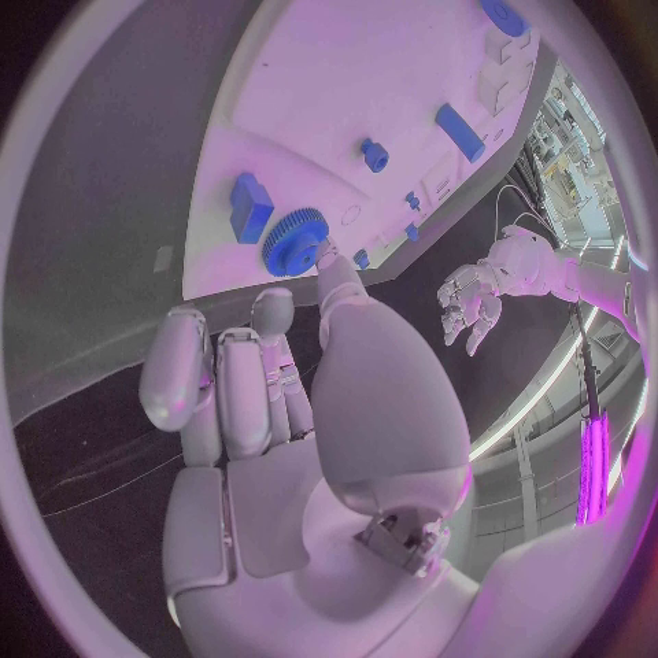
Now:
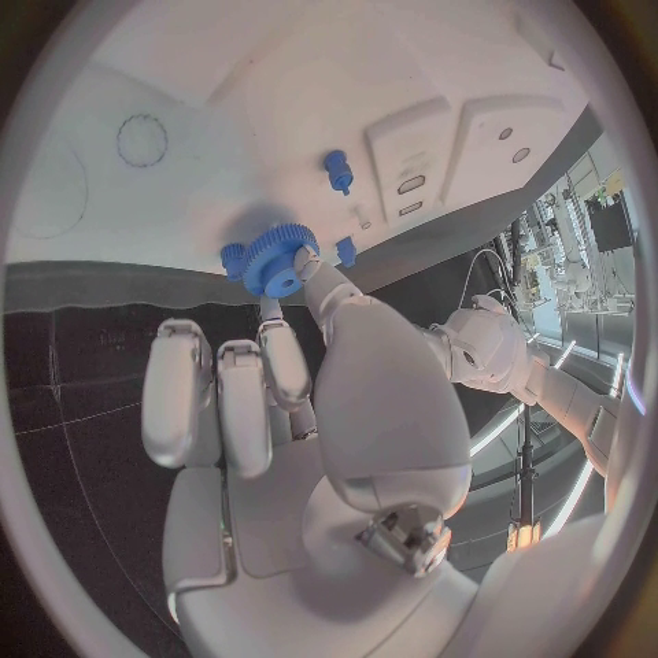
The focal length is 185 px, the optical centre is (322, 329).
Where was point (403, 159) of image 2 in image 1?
[439, 178]
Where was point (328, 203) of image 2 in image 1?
[405, 209]
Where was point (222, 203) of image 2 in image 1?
[366, 227]
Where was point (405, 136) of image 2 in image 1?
[438, 171]
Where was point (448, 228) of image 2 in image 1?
[471, 184]
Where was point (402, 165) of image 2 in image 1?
[438, 180]
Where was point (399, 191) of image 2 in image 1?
[438, 189]
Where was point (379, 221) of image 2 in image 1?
[428, 205]
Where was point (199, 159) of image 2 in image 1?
[366, 212]
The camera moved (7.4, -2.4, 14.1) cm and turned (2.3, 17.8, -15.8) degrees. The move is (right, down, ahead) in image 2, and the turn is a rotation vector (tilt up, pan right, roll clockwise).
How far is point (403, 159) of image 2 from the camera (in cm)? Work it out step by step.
Same point in image 1: (439, 178)
Lens distortion: too large to triangulate
Depth by eye ~ 9.6 cm
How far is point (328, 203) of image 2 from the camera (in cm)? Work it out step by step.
Same point in image 1: (405, 209)
Lens distortion: too large to triangulate
Depth by eye ~ 13.6 cm
